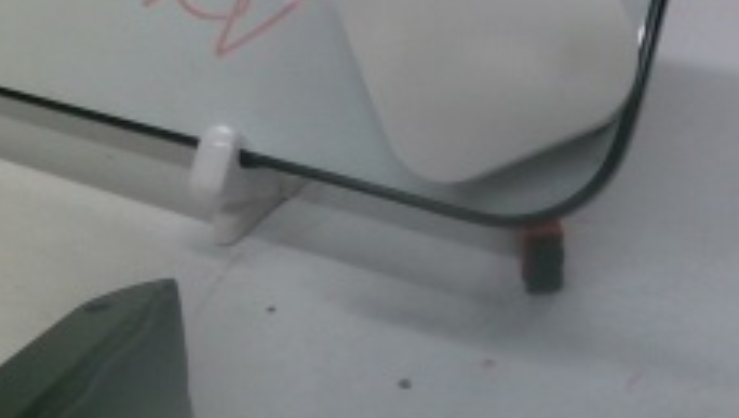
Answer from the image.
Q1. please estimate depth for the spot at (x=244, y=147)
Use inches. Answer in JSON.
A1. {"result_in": 8.4}

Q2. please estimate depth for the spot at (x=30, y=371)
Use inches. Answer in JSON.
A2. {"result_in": 2.8}

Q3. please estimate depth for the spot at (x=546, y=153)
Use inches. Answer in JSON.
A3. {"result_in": 6.8}

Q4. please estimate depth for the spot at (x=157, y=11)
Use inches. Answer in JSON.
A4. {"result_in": 9.1}

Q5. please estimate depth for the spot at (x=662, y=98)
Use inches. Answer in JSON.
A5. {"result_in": 10.7}

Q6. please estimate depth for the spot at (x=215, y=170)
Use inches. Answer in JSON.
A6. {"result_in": 8.2}

